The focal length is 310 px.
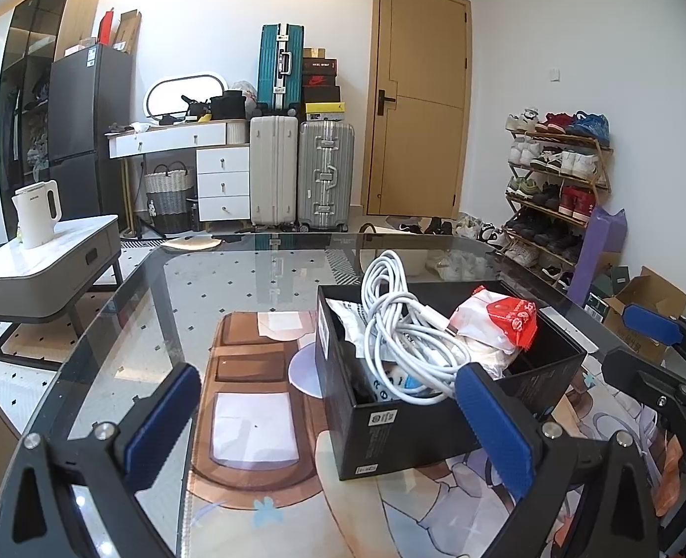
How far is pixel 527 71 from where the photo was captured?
4.819ft

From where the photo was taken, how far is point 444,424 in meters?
0.146

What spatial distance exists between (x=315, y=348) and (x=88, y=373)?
22.0cm

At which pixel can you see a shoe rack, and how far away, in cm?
(554,185), 140.1 cm

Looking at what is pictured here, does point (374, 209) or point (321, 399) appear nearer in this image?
point (321, 399)

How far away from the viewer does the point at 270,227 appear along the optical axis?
1920mm

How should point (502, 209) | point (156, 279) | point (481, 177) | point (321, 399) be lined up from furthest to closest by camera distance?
point (481, 177) → point (502, 209) → point (156, 279) → point (321, 399)

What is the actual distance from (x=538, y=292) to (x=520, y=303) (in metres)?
0.304

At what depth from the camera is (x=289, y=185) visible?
1.810 m

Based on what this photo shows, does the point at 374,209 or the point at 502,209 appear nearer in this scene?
the point at 502,209

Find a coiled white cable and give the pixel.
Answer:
(400, 339)

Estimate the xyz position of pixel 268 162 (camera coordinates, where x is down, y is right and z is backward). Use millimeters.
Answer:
(-705, -450, -1719)

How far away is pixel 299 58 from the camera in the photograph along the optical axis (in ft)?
4.961

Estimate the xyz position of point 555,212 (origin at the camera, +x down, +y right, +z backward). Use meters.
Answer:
(-0.351, 1.149, -1.317)

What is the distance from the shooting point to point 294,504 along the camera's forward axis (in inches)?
5.41

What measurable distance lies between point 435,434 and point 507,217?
2.285 meters

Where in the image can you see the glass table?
(143, 324)

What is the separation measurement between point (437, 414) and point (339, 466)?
65 millimetres

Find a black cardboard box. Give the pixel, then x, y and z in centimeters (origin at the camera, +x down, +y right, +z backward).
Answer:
[410, 423], at (7.2, 3.4, -13.7)

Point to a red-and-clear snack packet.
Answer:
(504, 319)

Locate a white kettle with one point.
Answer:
(36, 215)

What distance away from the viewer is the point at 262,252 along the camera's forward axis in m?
0.498

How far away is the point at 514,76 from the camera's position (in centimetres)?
160.6
